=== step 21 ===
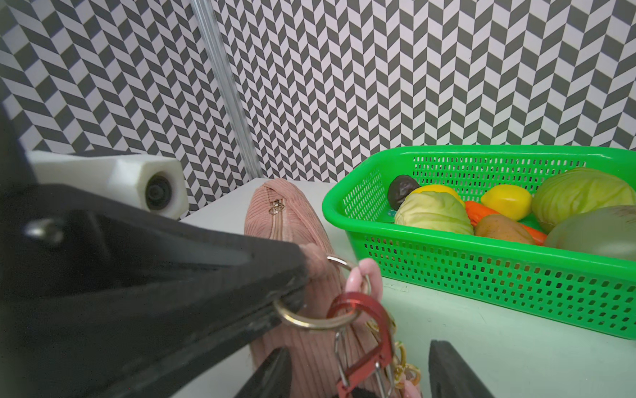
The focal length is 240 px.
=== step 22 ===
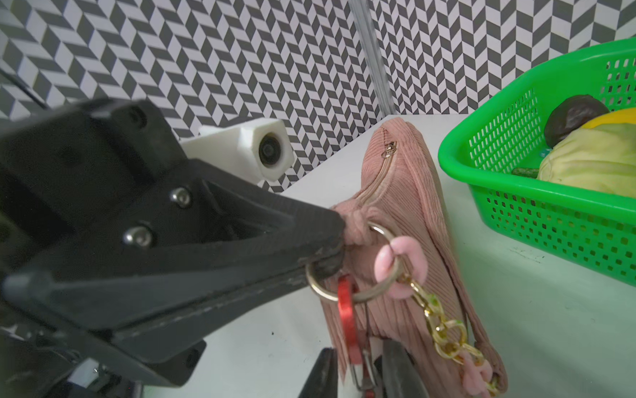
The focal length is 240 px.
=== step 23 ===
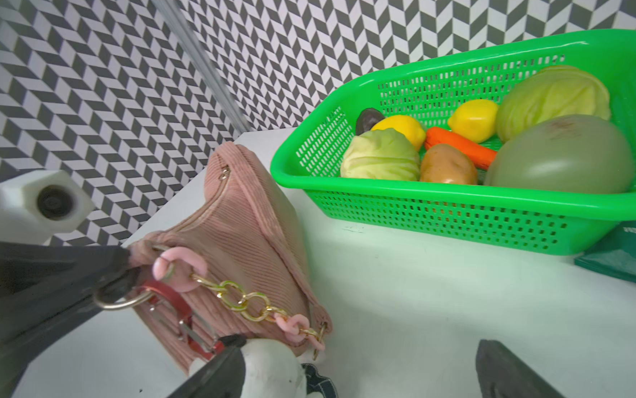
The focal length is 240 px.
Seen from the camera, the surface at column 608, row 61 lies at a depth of 23cm.
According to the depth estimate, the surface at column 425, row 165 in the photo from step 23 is 25cm from the camera.
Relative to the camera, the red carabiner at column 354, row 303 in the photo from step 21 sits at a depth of 8cm.
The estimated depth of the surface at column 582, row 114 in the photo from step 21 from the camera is 36cm.
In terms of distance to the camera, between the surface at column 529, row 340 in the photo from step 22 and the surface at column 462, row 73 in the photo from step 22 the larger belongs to the surface at column 462, row 73 in the photo from step 22.
